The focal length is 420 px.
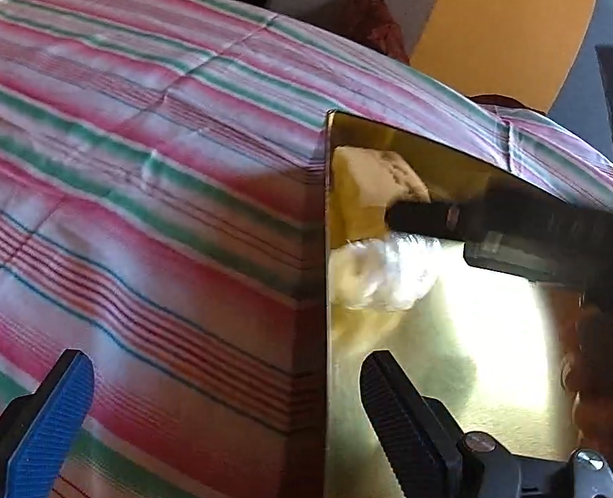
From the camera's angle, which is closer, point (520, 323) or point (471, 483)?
point (471, 483)

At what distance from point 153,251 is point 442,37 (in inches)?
36.87

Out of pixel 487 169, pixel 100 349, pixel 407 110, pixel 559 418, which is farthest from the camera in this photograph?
pixel 407 110

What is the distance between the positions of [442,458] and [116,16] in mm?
525

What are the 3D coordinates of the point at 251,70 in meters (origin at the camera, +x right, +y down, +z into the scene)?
(-0.051, -0.184, 0.407)

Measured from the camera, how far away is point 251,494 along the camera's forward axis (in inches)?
6.69

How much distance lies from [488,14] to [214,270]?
3.164 feet

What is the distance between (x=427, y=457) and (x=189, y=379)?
142mm

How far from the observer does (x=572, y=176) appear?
20.35 inches

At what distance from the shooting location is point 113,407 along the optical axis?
170 millimetres

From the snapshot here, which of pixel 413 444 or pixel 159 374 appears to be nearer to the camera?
pixel 413 444

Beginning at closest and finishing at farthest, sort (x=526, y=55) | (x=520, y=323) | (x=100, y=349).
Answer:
1. (x=100, y=349)
2. (x=520, y=323)
3. (x=526, y=55)

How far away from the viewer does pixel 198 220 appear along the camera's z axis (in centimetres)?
26.1

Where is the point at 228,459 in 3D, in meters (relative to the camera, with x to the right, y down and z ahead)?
(-0.033, 0.098, 0.177)

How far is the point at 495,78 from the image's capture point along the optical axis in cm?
91.7

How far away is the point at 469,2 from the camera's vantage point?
0.835m

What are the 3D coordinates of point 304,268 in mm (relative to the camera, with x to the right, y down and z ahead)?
(-1, 12, 260)

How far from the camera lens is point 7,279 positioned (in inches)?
7.29

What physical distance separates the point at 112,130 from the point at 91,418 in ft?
0.705

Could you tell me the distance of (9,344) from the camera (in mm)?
166

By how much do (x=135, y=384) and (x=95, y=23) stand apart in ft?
1.358

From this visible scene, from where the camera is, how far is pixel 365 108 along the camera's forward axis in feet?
1.402

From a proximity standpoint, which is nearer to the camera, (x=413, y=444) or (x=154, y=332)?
(x=413, y=444)
